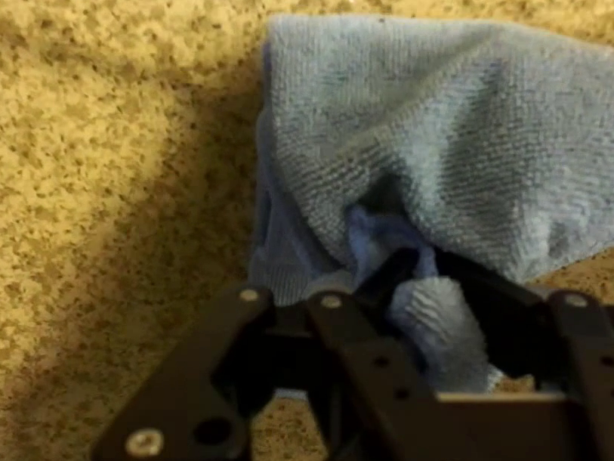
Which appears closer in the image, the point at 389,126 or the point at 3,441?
the point at 389,126

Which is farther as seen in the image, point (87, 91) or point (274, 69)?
point (87, 91)

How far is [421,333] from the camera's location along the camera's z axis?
0.343 feet

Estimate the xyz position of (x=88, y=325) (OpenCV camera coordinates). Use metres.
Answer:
(-0.103, 0.045, 0.267)

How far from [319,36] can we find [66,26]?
10.0cm

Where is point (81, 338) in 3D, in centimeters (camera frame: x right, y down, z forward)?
(-10.8, 5.2, 27.1)

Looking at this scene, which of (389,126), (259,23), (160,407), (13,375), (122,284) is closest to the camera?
(160,407)

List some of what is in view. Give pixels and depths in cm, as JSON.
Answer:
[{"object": "blue cloth", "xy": [540, 116], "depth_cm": 14.4}, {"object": "speckled desk", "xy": [25, 138], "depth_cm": 22.7}]

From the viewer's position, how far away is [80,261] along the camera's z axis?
0.251 m

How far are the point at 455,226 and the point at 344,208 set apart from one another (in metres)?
0.031

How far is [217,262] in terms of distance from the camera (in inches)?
9.76

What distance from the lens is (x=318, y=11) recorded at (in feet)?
0.653

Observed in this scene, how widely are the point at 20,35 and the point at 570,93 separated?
19.1cm

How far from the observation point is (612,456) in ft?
0.236

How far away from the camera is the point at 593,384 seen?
0.089m

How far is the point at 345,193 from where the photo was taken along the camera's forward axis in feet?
0.515

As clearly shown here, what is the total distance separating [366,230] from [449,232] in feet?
0.076

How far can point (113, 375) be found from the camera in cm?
28.0
